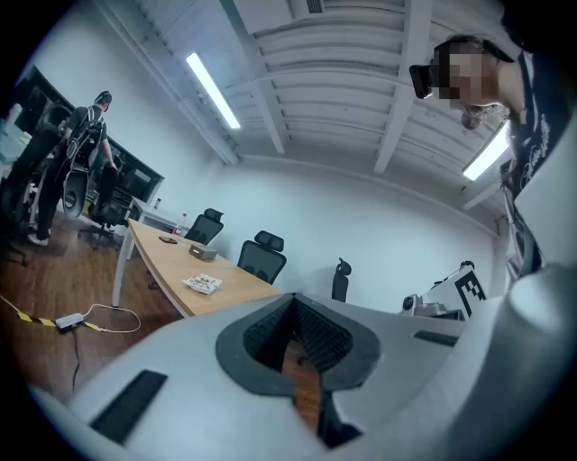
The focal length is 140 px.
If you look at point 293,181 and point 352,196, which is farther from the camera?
point 293,181

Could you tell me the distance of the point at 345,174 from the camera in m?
2.056

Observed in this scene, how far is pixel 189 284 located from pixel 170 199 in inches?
115.31

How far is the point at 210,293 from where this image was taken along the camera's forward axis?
476 millimetres

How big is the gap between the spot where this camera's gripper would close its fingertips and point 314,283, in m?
1.773

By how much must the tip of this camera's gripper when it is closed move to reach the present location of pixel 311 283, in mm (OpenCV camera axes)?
(273, 679, 1617)

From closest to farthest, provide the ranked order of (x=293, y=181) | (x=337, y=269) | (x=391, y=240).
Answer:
(x=337, y=269) → (x=391, y=240) → (x=293, y=181)

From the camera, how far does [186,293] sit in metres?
0.382

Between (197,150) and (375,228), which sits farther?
(197,150)

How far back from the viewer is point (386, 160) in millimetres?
1557

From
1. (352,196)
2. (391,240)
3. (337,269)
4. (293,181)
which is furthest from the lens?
(293,181)

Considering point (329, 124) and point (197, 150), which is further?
point (197, 150)

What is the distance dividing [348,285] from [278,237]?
3.613ft

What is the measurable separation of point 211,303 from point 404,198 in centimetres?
255.2

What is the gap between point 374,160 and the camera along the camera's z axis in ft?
6.202

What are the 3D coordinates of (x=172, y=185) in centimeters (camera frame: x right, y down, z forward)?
(-242.0, -87.7, 221.7)

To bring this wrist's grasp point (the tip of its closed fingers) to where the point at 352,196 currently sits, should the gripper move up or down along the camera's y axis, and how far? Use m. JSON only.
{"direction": "up", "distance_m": 0.536}

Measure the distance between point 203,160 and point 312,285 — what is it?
3380 millimetres

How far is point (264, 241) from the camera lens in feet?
5.184

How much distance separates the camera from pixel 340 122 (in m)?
1.596

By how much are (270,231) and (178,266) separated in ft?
5.157

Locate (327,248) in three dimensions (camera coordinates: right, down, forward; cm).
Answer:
(51.2, 28.3, 181.6)

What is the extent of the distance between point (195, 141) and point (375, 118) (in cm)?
330.6

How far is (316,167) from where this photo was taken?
218.9 cm

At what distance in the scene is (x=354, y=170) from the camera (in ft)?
6.298

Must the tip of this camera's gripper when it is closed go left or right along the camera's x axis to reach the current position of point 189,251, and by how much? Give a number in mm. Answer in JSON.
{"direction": "left", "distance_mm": 714}

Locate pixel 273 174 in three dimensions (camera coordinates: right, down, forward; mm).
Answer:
(-311, -1011, 2419)
